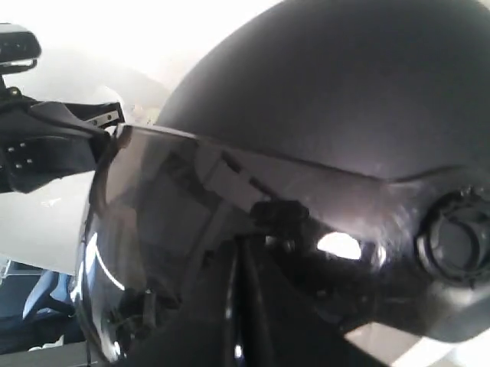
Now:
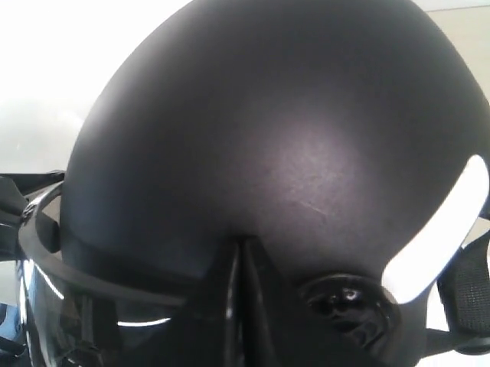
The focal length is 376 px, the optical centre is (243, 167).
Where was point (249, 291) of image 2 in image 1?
on the gripper
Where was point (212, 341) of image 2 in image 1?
on the gripper
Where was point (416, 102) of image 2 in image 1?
out of view
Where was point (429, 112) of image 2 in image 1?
out of view
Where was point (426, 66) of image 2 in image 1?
out of view
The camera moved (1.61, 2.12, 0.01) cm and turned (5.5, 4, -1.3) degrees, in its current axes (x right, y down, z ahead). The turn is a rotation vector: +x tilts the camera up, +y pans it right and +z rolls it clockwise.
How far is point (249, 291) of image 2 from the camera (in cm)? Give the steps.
In image 1: it moves with the camera, so can't triangulate
Depth by eye ≈ 9.1 cm
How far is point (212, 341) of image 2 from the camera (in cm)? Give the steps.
In image 1: it moves with the camera, so can't triangulate
Depth by eye ≈ 6.6 cm
